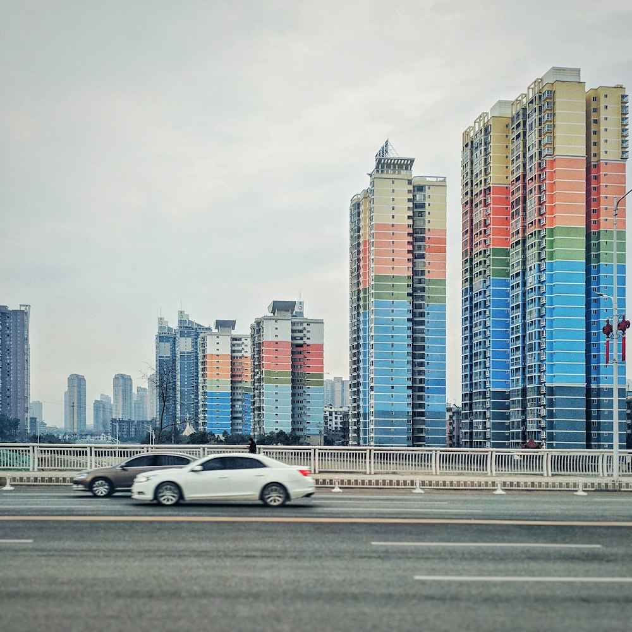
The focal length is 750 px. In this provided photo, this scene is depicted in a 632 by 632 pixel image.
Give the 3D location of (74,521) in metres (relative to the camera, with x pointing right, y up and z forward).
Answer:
(-5.25, -4.46, 16.23)

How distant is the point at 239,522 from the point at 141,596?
6.76 metres

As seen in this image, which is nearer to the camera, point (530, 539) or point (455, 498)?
point (530, 539)

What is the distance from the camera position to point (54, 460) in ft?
100

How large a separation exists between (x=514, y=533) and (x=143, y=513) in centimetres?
853

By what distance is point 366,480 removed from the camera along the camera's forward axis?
28.6 m

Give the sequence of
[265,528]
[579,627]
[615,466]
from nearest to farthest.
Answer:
[579,627]
[265,528]
[615,466]

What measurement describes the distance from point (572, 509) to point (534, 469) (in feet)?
32.3

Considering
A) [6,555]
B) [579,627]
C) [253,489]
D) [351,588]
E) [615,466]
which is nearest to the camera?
[579,627]

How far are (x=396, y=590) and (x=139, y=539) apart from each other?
5.87 meters

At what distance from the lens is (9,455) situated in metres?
29.7

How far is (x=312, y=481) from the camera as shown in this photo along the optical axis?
19.7 metres

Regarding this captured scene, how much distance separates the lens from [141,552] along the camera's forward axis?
12.5 meters

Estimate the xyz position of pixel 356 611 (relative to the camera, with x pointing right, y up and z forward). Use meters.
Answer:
(0.47, -3.48, 8.80)

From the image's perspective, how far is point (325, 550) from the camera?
12.9 m

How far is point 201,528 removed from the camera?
15.1m

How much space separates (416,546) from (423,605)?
409cm

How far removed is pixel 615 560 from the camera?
12203 mm

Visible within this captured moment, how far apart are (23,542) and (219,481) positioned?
6374 millimetres

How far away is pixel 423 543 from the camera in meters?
13.5

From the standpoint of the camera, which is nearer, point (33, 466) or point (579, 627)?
point (579, 627)

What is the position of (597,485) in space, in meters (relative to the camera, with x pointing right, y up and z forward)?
(10.53, -6.34, 27.92)

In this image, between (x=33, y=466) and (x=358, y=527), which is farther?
(x=33, y=466)
